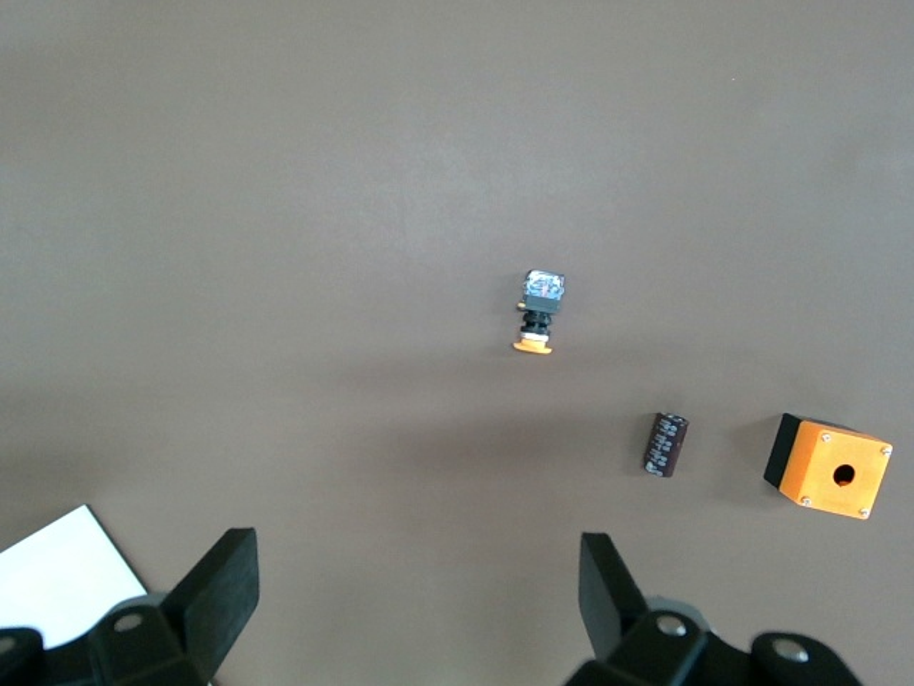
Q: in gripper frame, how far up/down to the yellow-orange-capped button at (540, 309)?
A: up 5.1 centimeters
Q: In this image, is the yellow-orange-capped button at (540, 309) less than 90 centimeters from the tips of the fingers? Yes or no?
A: yes
